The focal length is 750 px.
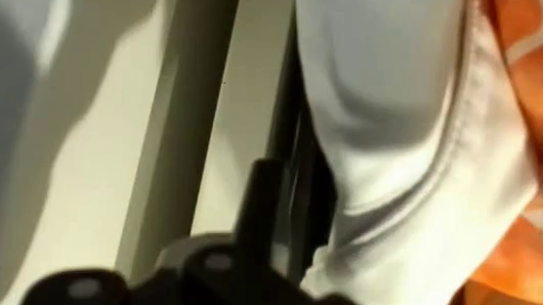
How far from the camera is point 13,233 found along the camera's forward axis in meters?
0.14

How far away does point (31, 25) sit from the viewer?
5.20 inches

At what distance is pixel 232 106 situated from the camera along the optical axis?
233mm

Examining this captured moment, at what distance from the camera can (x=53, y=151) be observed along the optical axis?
148 mm

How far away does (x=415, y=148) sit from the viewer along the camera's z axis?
141mm

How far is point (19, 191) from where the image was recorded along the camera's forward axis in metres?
0.14

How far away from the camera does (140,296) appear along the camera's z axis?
0.12 m

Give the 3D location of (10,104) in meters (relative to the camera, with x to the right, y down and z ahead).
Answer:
(-0.043, -0.008, 0.131)

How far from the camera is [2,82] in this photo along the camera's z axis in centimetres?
13.1

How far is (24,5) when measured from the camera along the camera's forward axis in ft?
0.43
